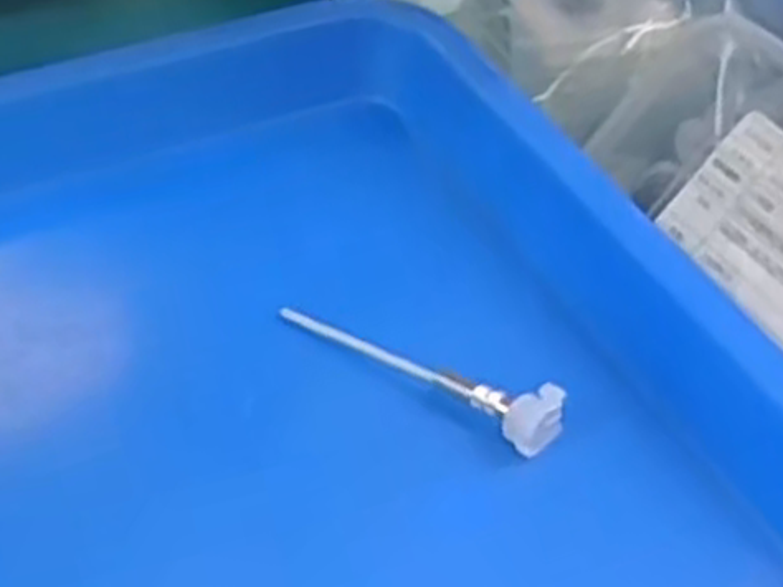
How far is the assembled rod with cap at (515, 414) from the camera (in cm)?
34.2
